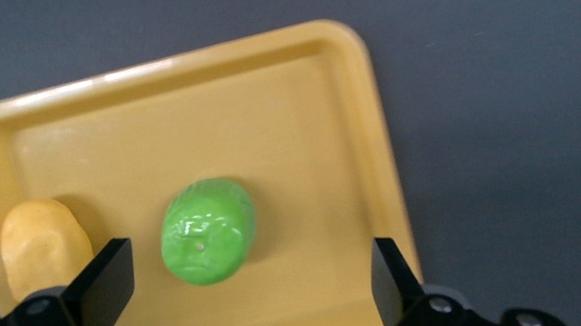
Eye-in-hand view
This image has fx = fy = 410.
Compared to 4 centimetres, is the apple at (x=207, y=229) wider? True or false? Answer: True.
What's the spatial distance between the apple at (x=207, y=229) and the potato at (x=42, y=245) (centimetres)? Say it as you would aloud. Answer: Thirteen centimetres.
